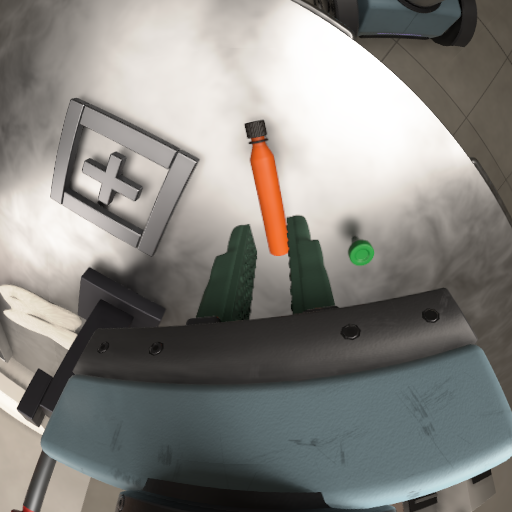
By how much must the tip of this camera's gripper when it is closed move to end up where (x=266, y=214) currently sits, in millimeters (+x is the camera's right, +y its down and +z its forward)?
(1, -26, 91)

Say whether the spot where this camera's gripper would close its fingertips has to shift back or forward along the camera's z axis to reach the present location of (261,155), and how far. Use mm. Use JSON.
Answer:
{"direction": "forward", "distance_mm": 64}

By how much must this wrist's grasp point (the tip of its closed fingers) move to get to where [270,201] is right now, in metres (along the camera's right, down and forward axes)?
(0.004, -0.037, 0.083)

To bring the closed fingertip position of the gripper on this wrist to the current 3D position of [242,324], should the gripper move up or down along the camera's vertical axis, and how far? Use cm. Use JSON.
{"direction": "down", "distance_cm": 3.0}

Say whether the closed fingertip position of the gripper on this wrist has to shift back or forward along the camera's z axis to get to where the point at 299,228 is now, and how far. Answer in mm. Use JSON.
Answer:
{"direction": "back", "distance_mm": 23}

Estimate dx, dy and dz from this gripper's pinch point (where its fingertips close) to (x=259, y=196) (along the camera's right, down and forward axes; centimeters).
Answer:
(-0.6, -4.2, 8.6)

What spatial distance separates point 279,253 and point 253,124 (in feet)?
0.410

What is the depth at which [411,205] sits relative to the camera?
24.9cm

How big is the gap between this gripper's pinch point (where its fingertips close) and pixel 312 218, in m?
0.129

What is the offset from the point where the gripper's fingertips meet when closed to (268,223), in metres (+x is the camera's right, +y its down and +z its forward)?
(0.003, -0.019, 0.096)

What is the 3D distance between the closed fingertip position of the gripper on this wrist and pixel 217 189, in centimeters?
12.7

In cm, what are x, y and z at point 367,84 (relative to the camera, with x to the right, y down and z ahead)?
(9.9, -15.2, 18.7)

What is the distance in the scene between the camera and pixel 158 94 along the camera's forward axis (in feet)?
0.668

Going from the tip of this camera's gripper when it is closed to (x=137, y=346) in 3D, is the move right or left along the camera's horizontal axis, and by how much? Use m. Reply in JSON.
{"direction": "left", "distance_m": 0.043}

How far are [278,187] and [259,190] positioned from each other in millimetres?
17

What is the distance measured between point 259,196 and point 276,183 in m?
0.020

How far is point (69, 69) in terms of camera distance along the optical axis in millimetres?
181

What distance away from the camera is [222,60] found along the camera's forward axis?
186 mm

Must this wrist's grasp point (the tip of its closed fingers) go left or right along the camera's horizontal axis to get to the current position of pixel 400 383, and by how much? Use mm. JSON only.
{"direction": "right", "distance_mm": 19}

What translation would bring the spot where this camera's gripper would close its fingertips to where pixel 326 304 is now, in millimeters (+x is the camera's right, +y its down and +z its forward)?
(14, 28, -69)
